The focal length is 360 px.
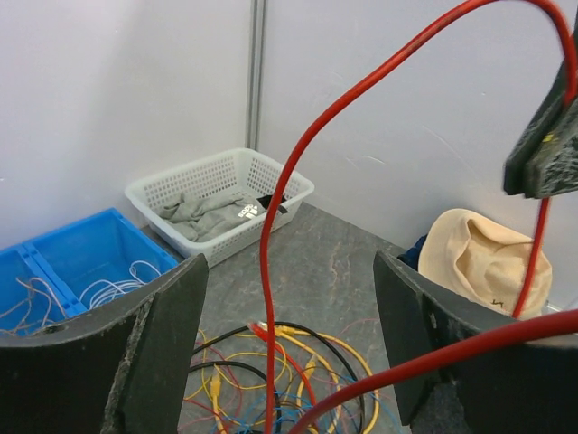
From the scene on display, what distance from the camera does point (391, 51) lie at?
2.333ft

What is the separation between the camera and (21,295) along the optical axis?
0.573 metres

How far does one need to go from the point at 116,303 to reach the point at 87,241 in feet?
2.062

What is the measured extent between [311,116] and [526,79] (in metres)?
0.453

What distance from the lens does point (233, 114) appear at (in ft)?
3.006

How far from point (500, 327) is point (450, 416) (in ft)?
0.100

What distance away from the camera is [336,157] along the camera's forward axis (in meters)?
0.891

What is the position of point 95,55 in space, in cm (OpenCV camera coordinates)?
(-33.3, -27.2, 58.5)

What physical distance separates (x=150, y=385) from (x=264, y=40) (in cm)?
91.0

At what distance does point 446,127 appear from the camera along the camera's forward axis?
2.340 feet

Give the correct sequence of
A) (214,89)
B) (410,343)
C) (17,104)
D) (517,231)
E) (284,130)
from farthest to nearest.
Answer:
(284,130) → (214,89) → (517,231) → (17,104) → (410,343)

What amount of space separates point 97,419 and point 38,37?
632 millimetres

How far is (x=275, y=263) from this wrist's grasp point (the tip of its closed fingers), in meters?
0.606

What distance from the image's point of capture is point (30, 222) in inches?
23.95

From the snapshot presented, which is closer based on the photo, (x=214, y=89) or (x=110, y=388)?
(x=110, y=388)

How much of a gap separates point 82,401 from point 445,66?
75.8 centimetres

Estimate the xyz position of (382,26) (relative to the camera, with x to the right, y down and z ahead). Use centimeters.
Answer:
(17.7, -38.2, 70.0)

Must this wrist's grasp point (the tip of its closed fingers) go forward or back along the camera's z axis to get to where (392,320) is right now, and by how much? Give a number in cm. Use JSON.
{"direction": "back", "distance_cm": 2.7}

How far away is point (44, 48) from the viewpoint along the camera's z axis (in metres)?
0.523

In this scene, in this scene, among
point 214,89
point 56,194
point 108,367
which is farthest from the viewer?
point 214,89

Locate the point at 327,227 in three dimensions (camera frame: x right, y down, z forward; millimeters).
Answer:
(82, 23, 873)

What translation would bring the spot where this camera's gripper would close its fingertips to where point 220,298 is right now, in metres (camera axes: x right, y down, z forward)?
(-0.134, 0.131, 0.505)

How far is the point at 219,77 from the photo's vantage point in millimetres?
824

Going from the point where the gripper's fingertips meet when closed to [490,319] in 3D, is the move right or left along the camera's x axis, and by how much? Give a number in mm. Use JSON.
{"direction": "right", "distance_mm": 45}

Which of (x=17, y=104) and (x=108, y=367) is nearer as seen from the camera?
(x=108, y=367)

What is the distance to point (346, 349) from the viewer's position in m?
0.597

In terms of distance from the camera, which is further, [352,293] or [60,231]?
[352,293]
